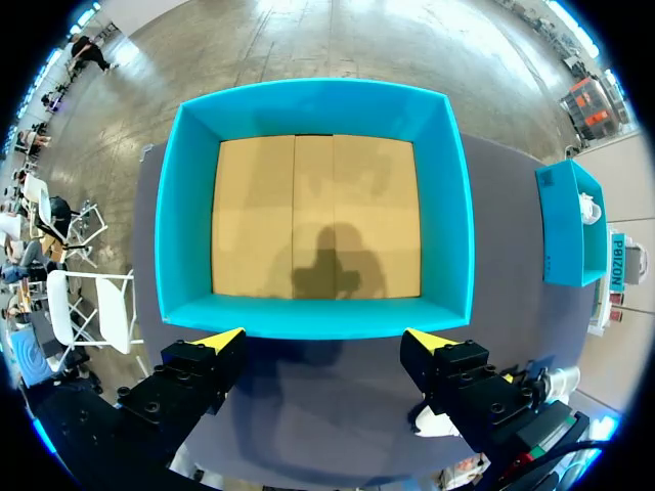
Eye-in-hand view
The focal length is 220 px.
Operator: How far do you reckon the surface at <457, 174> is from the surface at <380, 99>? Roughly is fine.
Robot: 14 cm
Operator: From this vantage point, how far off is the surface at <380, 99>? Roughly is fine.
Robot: 24 cm
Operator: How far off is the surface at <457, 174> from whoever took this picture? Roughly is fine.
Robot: 21 cm
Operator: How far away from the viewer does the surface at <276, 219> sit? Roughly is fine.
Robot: 34 cm
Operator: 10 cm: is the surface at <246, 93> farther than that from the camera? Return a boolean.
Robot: True
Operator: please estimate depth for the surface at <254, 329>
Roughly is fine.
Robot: 21 cm
